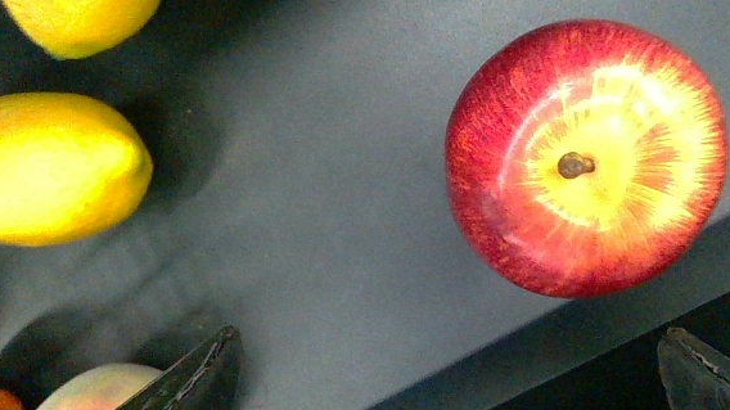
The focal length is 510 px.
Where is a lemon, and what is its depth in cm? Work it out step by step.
Location: (62, 169)
Opposite edges: (73, 94), (73, 239)
Size in the image = 239 - 94 = 145 px
True size: about 6.0 cm
Distance = focal length * true size / size in the image = 510 * 6.0 / 145 = 21.1 cm
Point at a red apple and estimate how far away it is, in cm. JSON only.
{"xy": [585, 154], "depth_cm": 12.1}
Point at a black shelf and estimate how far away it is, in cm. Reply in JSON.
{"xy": [329, 213], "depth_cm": 23.7}
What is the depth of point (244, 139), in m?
0.237
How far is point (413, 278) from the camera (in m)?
0.237
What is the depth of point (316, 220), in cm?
24.0
